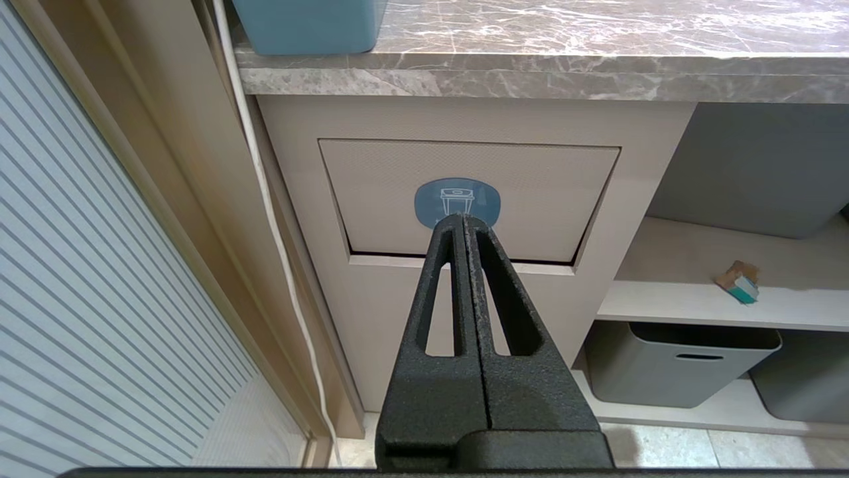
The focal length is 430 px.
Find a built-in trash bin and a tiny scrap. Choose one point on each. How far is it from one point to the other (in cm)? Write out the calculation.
Built-in trash bin: at (661, 364), depth ≈ 78.9 cm
Tiny scrap: at (738, 281), depth ≈ 64.9 cm
Gap in the image plane ≈ 17.0 cm
Depth gap = 78.9 - 64.9 = 14.0 cm
Total distance = √(gap in the image plane² + depth gap²) = √(17.0² + 14.0²) = 22.0 cm
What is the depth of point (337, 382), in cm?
80.1
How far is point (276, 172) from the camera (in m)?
0.46
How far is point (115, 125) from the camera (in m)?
0.32
